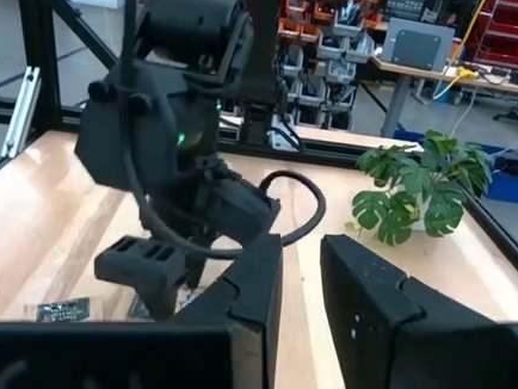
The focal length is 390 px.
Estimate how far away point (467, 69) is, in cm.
228.5
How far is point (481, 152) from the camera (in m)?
0.527
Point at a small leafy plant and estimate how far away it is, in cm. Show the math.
Pixel: (426, 179)
Edges: (353, 198), (490, 173)
Span in the image = sqrt((490 - 353)**2 + (198 - 173)**2) = 139 px
Physical span ~ 19.2 cm
Distance from the camera = focal length * physical span / span in the image = 390 * 19.2 / 139 = 53.9 cm
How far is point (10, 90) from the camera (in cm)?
273.3
